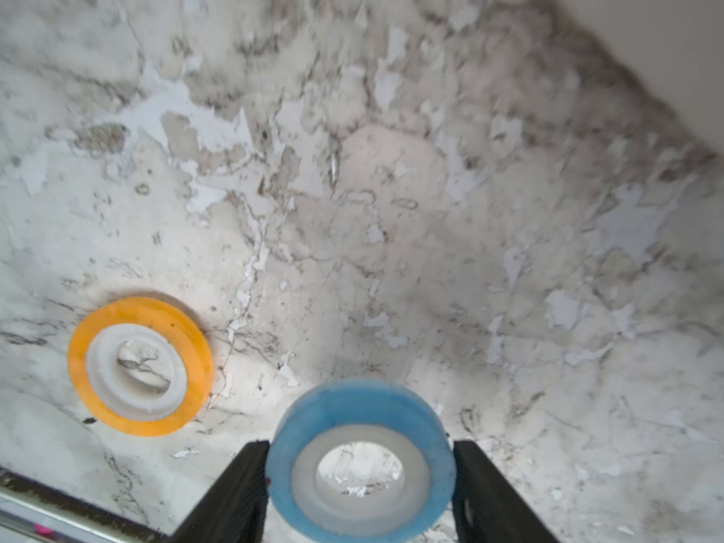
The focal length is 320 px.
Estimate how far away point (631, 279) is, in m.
0.119
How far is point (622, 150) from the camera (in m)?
0.107
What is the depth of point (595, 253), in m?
0.117
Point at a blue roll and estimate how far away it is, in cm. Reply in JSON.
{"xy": [348, 411], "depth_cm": 7.8}
